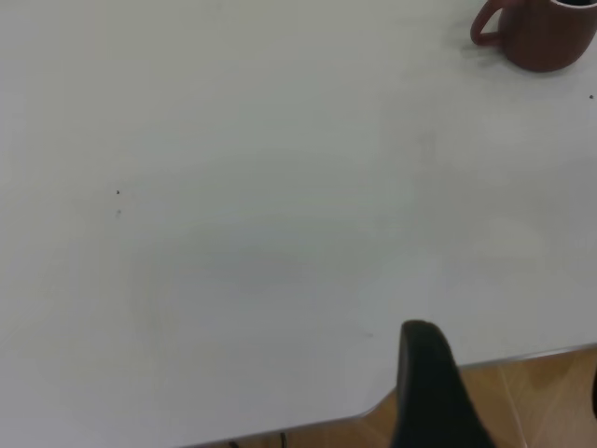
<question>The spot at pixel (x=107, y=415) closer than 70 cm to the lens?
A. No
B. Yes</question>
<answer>B. Yes</answer>
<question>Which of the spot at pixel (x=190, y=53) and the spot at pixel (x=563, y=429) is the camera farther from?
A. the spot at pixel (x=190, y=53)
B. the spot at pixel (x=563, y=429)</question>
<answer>B. the spot at pixel (x=563, y=429)</answer>
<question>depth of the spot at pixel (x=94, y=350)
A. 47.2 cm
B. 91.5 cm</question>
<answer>A. 47.2 cm</answer>
